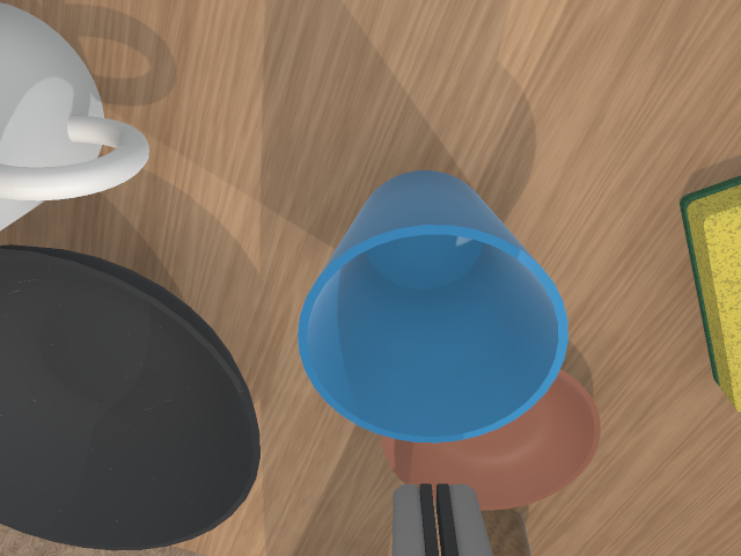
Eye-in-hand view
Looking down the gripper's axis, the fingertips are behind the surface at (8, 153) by 9.1 cm.
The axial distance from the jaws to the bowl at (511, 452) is 14.9 cm.
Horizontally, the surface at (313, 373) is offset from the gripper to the left.
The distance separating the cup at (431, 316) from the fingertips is 13.4 cm.
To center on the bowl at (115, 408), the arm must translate left.
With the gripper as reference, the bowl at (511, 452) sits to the right.
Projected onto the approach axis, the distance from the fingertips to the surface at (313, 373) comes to 6.8 cm.
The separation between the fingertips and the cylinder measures 24.1 cm.
